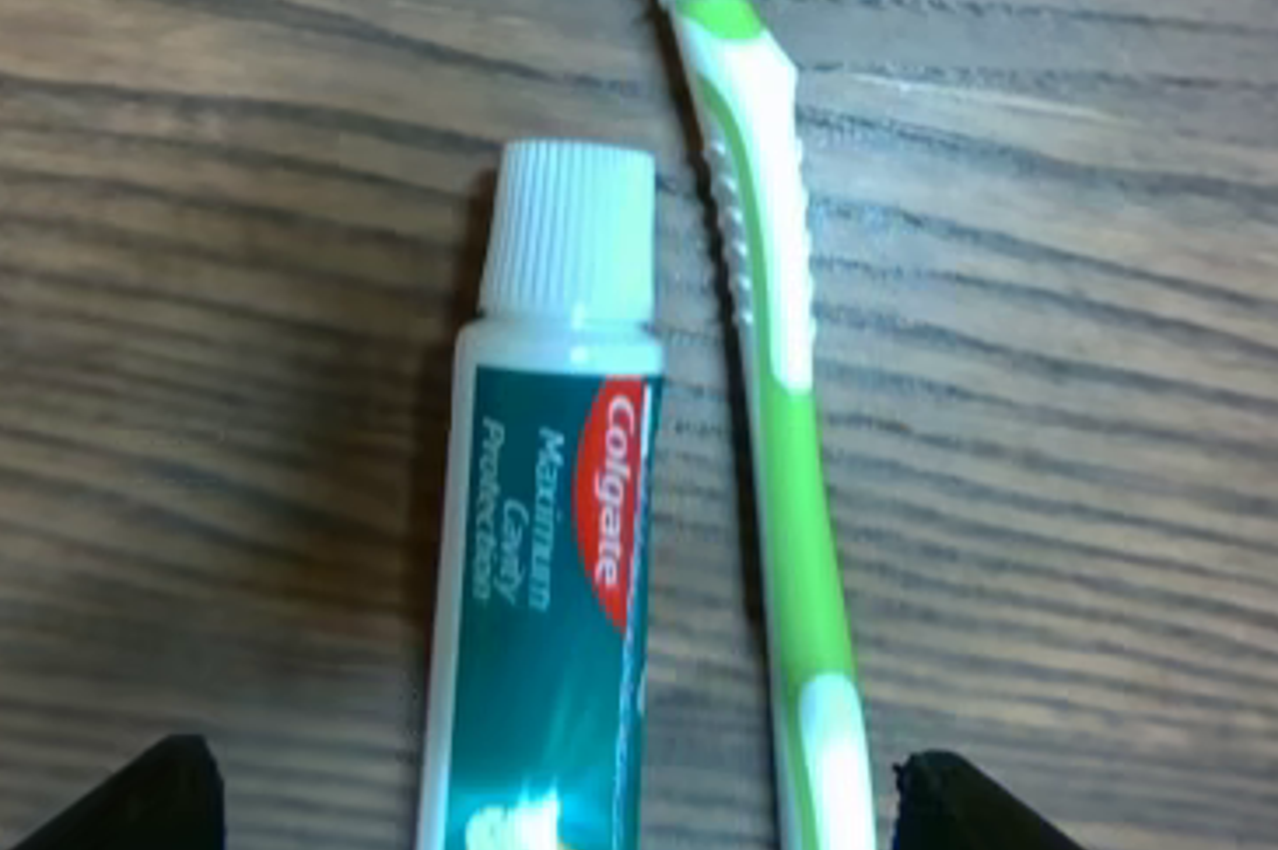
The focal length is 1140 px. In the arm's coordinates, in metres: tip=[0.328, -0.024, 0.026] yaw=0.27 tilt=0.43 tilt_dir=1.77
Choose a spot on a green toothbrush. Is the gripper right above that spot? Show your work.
Green toothbrush: at (730, 54)
Where the gripper would land: (553, 737)
Offset right in the picture ≈ 0.018 m
Offset up in the picture ≈ 0.068 m
Picture right, in the arm's axes = (cos(yaw), sin(yaw)) = (cos(0.27), sin(0.27)) = (0.964, 0.267)
Picture up, in the arm's axes = (-sin(yaw), cos(yaw)) = (-0.267, 0.964)
Move = offset right × picture right + offset up × picture up = 0.018 × (0.964, 0.267) + 0.068 × (-0.267, 0.964) = (-0.001, 0.070) m
Goal = tip + move = (0.328, -0.024) + (-0.001, 0.070) = (0.327, 0.046) m
Distance to move = √((-0.001)² + 0.070²) = 0.070 m
Lined up (within 0.02 m)? 0.070 ≥ 0.02, so no
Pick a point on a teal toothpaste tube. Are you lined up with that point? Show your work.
Teal toothpaste tube: at (530, 820)
Where the gripper would land: (553, 737)
Offset right in the picture ≈ -0.002 m
Offset up in the picture ≈ -0.009 m
Picture right, in the arm's axes = (cos(yaw), sin(yaw)) = (cos(0.27), sin(0.27)) = (0.964, 0.267)
Picture up, in the arm's axes = (-sin(yaw), cos(yaw)) = (-0.267, 0.964)
Move = offset right × picture right + offset up × picture up = -0.002 × (0.964, 0.267) + (-0.009) × (-0.267, 0.964) = (0.000, -0.009) m
Goal = tip + move = (0.328, -0.024) + (0.000, -0.009) = (0.328, -0.033) m
Distance to move = √(0.000² + (-0.009)²) = 0.009 m
Lined up (within 0.02 m)? 0.009 < 0.02, so yes
